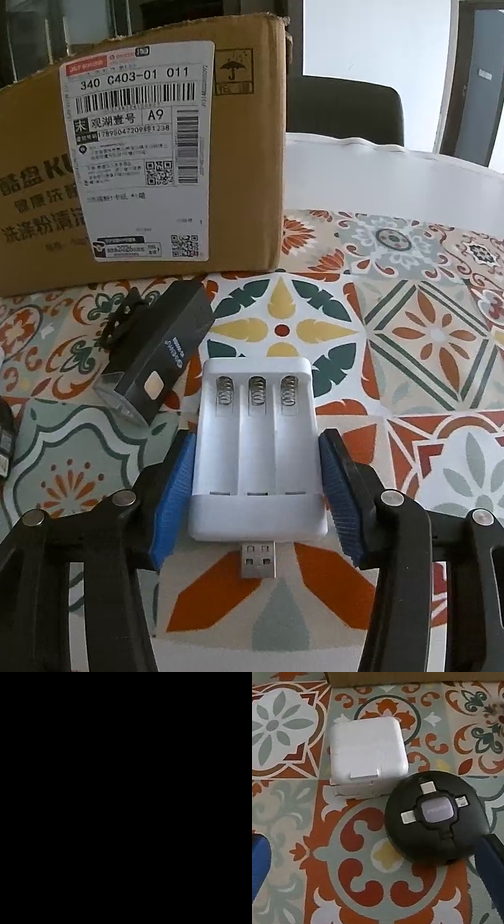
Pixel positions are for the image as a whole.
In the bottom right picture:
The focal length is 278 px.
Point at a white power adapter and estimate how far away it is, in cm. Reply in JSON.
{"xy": [367, 753], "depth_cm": 16.1}
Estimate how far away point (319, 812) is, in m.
0.17
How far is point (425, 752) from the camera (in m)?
0.19
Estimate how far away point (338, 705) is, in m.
0.22
